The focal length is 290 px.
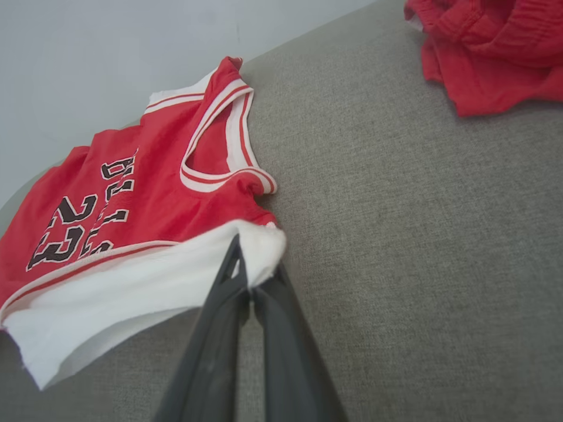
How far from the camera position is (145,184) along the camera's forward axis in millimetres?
255

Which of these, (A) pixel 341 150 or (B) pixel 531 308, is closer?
(B) pixel 531 308

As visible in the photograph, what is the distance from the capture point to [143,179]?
0.257 meters

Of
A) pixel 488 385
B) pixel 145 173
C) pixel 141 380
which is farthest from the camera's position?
pixel 145 173

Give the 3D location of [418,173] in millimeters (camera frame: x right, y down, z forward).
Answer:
(72, -20, 160)

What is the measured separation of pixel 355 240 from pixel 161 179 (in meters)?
0.178

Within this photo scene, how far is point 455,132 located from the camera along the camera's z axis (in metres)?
0.165

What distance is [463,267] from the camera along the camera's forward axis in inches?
5.03

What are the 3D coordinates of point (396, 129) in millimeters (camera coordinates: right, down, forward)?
(69, -49, 183)

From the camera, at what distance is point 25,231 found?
1.002 ft

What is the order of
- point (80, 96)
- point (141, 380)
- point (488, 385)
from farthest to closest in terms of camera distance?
point (80, 96) > point (141, 380) > point (488, 385)

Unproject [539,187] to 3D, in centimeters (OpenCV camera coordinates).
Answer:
(11.4, -1.0, 13.3)

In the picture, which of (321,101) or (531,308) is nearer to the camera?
(531,308)

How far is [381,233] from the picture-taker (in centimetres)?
15.1

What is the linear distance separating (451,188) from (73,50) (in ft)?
2.252

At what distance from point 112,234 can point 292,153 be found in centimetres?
15.8

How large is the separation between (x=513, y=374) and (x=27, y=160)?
1012mm

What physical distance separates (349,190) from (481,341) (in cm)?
9.5

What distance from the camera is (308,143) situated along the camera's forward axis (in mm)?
207

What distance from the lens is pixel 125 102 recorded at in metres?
0.615

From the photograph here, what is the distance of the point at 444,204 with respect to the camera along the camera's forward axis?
0.146 m

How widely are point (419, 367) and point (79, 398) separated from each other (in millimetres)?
202

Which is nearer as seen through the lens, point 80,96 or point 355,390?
point 355,390
